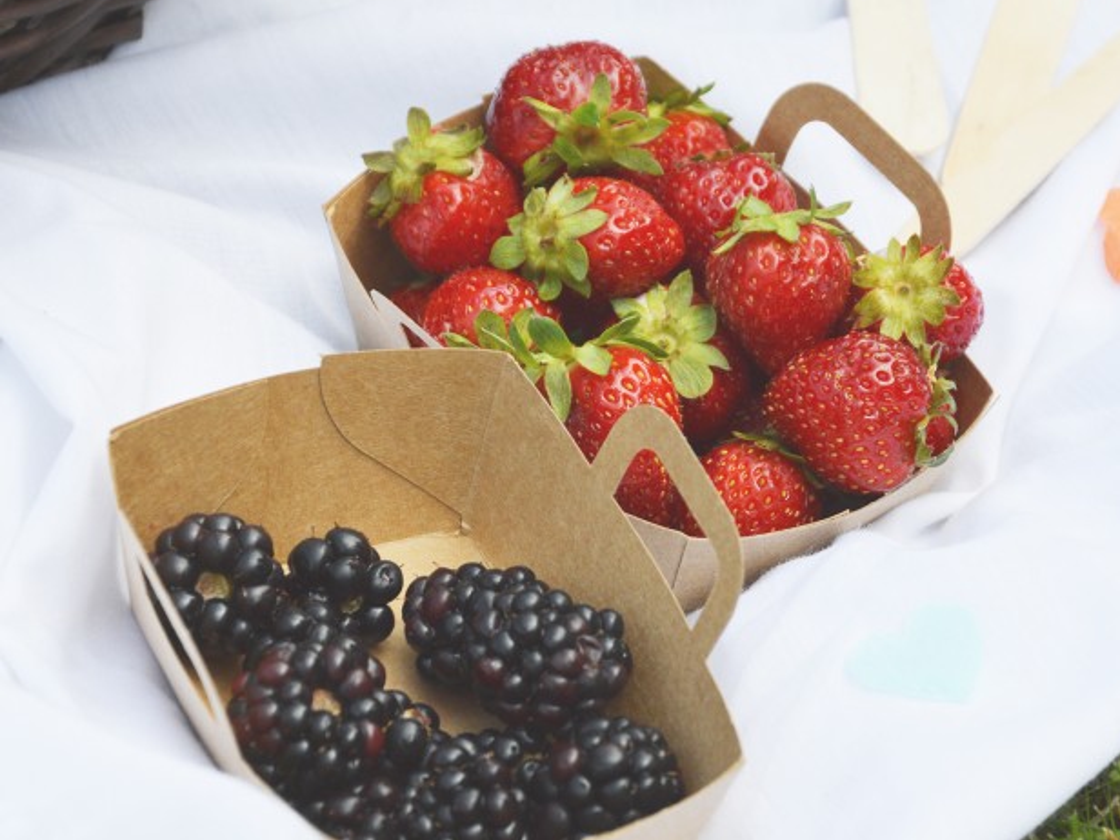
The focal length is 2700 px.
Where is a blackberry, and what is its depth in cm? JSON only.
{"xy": [517, 644], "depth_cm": 39.2}
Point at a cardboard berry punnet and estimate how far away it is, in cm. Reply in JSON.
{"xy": [777, 140], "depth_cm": 48.5}
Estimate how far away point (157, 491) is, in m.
0.412
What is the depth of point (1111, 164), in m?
0.511
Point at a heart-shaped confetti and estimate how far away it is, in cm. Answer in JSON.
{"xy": [922, 657], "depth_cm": 42.1}
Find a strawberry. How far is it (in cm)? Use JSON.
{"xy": [595, 395], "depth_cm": 42.5}
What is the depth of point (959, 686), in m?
0.417
